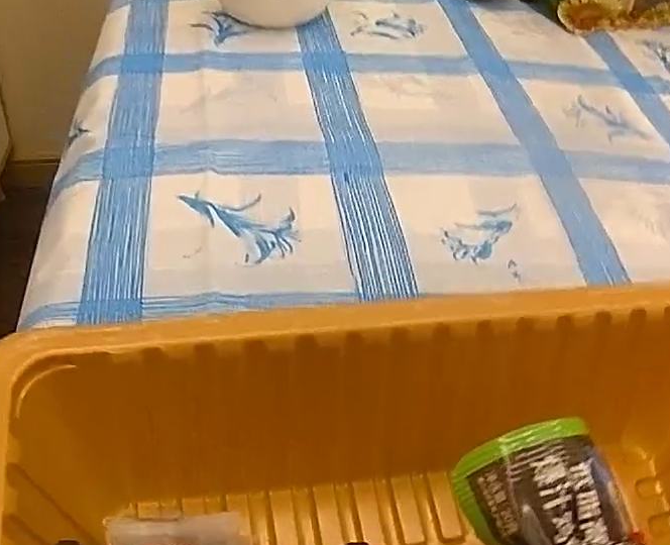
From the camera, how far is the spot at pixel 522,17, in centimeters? Depth: 56.7 cm.
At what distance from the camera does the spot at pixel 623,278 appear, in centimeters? It's 36.1 cm away.
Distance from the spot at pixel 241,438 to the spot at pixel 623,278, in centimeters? I get 22.0 cm.
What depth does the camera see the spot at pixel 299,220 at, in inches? Around 14.4 in.
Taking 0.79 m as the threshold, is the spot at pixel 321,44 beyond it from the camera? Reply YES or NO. NO.
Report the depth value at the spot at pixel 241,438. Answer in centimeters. Depth: 24.0 cm.
